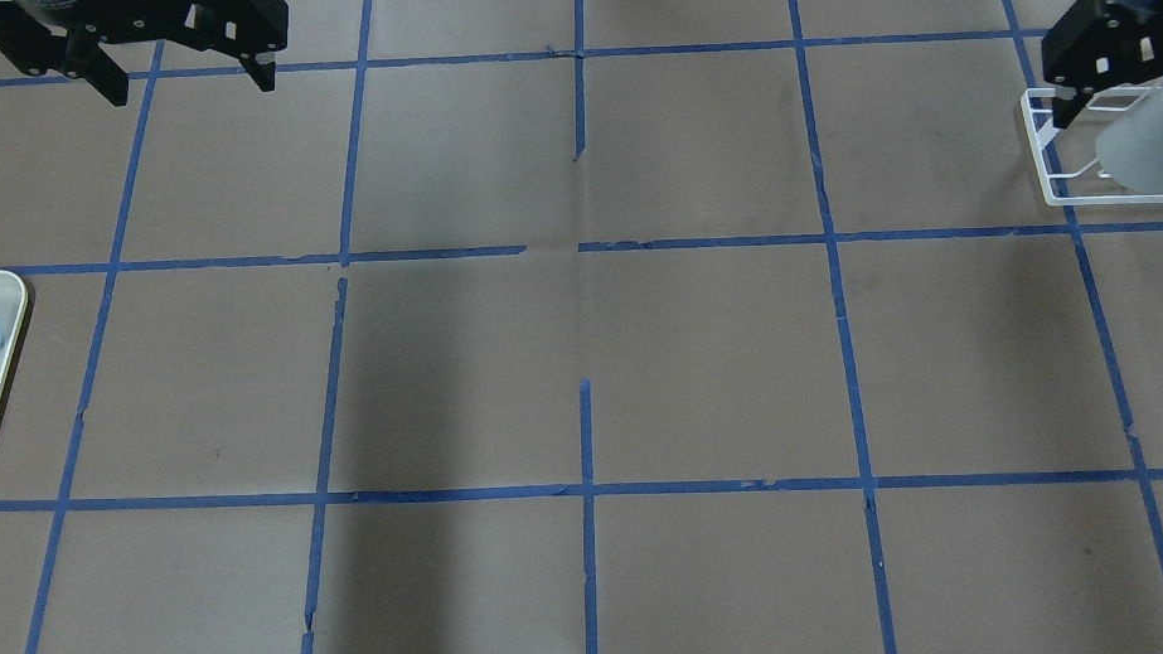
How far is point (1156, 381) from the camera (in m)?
0.800
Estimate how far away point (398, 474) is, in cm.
79.9
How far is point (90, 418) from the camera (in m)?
0.837
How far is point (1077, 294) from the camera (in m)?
0.836
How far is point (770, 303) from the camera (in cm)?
85.2
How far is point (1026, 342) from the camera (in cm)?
82.5
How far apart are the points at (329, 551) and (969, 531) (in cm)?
55.4
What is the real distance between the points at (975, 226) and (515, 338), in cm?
46.6
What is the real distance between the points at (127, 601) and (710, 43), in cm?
79.4
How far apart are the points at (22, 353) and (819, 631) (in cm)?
78.9
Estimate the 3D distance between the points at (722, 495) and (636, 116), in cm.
40.5
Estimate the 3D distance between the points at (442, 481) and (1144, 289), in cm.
68.2
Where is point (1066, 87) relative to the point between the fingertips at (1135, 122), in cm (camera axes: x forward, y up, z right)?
-2.7, 1.6, -5.7
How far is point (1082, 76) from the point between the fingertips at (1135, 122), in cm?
7.2
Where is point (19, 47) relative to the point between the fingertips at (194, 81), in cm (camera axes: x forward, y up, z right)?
-6.7, 0.5, -6.6
